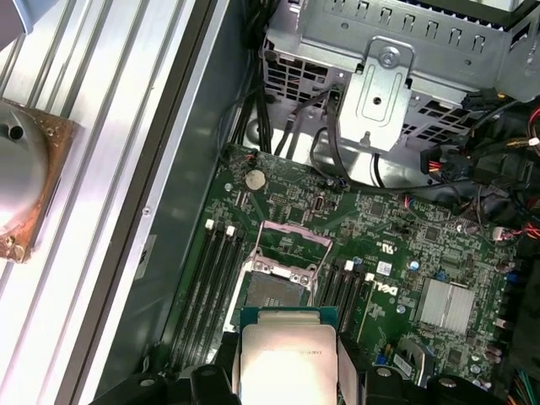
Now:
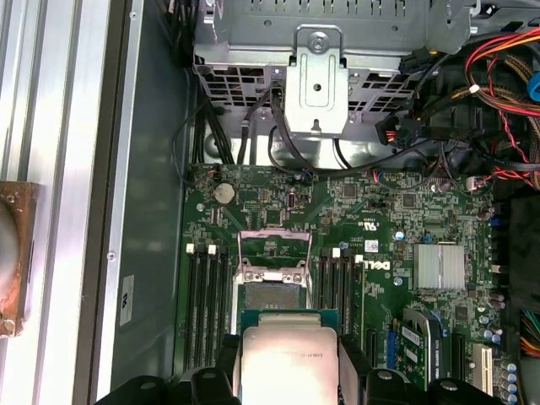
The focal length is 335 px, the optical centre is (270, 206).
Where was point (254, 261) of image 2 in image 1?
[266, 252]
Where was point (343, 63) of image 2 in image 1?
[408, 84]
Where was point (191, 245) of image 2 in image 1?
[211, 222]
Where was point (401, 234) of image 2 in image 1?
[416, 265]
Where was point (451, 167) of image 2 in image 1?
[482, 212]
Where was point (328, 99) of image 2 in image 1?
[385, 115]
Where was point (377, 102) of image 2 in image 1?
[427, 130]
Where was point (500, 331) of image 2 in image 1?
[489, 384]
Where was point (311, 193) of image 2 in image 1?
[339, 202]
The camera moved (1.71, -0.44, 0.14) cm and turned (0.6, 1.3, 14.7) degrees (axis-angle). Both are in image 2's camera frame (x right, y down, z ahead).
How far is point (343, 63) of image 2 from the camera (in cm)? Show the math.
Match in image 1: (408, 84)
Lens distortion: small
Without the rotation = (408, 84) rotated by (-0.6, -1.3, -14.7) degrees = (364, 59)
Shift in x = 364 - 343 = 21 px
Pixels from centre = 364 - 270 = 94 px
Depth = (focal length * move right - pixels from centre * move ahead) / shift = (335 * 1.71 - 94 * 0.14) / 21 = (572.85 - 13.16) / 21 = 559.69 / 21 = 26.7 cm
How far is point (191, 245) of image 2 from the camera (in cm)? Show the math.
Match in image 1: (211, 222)
Lens distortion: small
Without the rotation = (211, 222) rotated by (-0.6, -1.3, -14.7) degrees = (210, 241)
Shift in x = 210 - 191 = 19 px
Pixels from centre = 210 - 270 = -60 px
Depth = (focal length * move right - pixels from centre * move ahead) / shift = (335 * 1.71 - (-60) * 0.14) / 19 = (572.85 - (-8.4)) / 19 = 581.25 / 19 = 30.6 cm
